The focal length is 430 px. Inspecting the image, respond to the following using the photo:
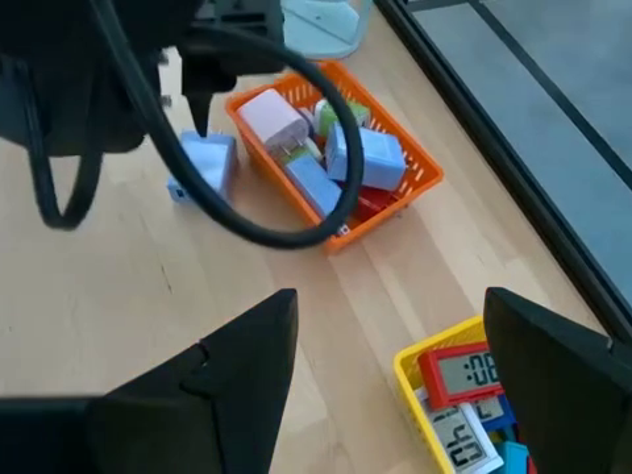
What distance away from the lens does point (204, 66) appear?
0.229 meters

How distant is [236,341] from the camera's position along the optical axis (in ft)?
0.251

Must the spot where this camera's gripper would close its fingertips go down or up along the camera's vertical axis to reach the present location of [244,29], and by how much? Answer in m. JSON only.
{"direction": "up", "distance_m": 0.117}

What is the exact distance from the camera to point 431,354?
26.5cm

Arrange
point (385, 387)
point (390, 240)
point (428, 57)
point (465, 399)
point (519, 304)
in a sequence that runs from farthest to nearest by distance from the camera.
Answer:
point (428, 57), point (390, 240), point (385, 387), point (465, 399), point (519, 304)

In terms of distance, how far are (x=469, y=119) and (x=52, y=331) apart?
403 mm

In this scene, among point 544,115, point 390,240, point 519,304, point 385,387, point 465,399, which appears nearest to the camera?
point 519,304

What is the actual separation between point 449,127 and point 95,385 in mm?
381

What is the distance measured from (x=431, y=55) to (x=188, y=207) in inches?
12.07

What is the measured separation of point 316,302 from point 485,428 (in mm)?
149

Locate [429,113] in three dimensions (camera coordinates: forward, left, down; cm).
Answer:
(44.1, -12.0, -13.0)

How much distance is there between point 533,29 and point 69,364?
2284mm

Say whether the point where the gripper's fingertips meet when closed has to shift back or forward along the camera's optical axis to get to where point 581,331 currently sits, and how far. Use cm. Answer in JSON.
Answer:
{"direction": "back", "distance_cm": 3.3}

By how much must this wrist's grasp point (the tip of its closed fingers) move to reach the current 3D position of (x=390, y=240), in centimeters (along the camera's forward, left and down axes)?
(25.9, -4.4, -1.5)

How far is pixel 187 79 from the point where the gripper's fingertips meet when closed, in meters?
0.183

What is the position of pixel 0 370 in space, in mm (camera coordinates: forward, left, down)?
(299, 205, 87)

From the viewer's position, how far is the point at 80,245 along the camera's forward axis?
13.50 inches

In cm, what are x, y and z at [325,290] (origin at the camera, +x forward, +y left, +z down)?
(34.1, -0.9, 4.2)

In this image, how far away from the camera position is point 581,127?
165.6 cm

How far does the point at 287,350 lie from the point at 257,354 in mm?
20

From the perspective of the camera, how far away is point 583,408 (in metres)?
0.064

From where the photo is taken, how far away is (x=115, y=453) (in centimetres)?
4.1

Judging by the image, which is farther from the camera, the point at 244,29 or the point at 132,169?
the point at 132,169

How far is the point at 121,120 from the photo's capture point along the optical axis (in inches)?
6.98

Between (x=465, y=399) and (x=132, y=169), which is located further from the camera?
(x=132, y=169)

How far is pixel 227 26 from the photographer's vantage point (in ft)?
0.678
